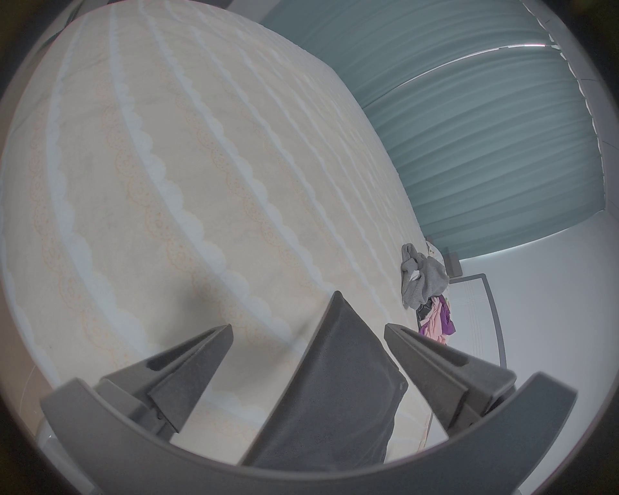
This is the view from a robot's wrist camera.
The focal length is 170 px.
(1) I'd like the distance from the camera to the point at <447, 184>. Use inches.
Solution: 44.0 in
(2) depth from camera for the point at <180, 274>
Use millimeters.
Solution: 97 mm
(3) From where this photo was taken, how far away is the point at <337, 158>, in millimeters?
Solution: 320 mm
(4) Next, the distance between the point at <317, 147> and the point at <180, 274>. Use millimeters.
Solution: 285 mm
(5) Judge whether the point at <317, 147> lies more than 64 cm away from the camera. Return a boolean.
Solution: false
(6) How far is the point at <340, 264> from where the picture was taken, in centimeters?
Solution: 23.3 cm
